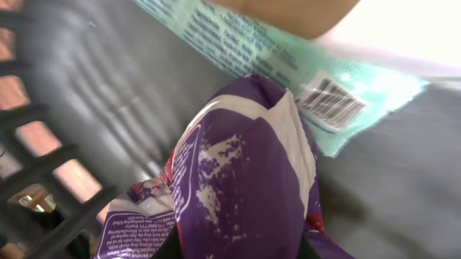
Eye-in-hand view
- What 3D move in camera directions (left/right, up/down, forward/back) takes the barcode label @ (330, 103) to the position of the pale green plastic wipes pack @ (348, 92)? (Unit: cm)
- 0.6 centimeters to the right, 0.5 centimeters up and 0.4 centimeters back
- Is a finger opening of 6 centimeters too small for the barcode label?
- No
